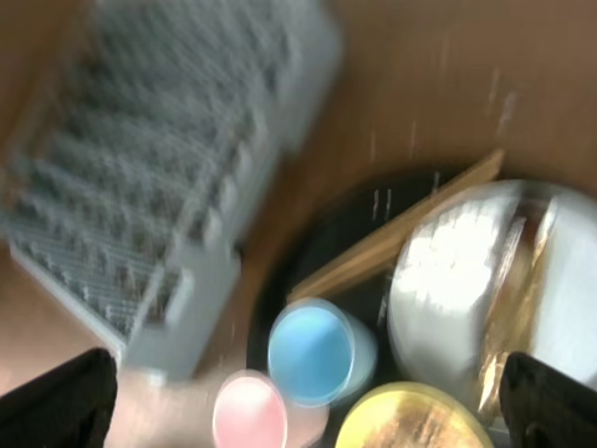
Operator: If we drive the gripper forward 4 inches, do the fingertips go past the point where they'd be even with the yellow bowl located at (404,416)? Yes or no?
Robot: No
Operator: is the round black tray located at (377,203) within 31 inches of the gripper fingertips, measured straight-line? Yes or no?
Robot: Yes
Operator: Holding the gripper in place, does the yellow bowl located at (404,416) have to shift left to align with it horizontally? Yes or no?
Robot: Yes
